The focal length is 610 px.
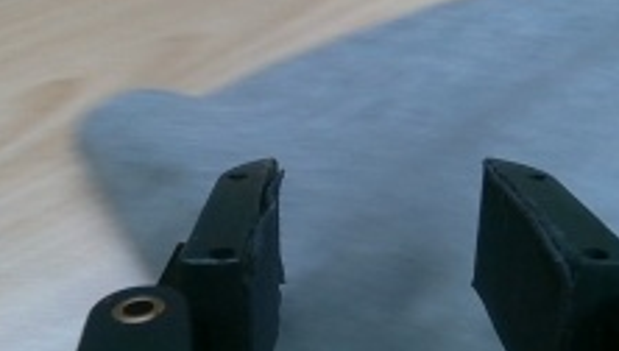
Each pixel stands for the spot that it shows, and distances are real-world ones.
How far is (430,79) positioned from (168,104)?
0.075m

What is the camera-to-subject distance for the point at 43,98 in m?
0.172

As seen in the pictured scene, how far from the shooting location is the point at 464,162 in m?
0.160

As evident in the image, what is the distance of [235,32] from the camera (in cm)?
18.7

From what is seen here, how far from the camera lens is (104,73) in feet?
0.582

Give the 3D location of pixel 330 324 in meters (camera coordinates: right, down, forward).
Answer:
(0.005, 0.034, 0.139)

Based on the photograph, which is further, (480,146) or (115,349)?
(480,146)

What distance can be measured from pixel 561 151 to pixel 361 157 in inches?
2.14

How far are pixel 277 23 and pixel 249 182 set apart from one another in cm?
10.3

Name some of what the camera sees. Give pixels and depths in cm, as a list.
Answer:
- grey cloth [592, 93]: 17.2 cm

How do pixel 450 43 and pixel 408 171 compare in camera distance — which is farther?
pixel 450 43

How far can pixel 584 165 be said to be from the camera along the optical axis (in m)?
0.160

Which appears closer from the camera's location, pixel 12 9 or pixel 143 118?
pixel 143 118

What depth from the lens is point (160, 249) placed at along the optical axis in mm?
149

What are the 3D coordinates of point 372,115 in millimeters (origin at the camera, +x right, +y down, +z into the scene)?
(17, -17, 167)

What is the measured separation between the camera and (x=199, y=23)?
7.41 inches

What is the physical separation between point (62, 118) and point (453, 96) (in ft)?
0.359

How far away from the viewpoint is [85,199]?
0.157 m
